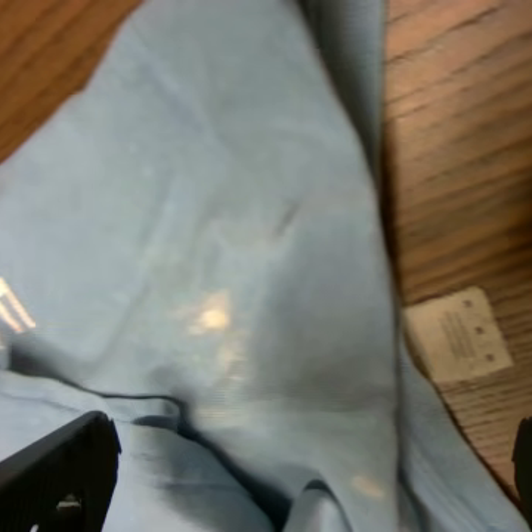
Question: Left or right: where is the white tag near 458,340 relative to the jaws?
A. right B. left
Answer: A

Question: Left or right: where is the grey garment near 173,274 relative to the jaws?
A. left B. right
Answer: A

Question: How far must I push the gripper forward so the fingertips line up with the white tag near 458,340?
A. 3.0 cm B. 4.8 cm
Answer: B

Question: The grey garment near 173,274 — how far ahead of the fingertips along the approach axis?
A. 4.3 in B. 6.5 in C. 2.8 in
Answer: C

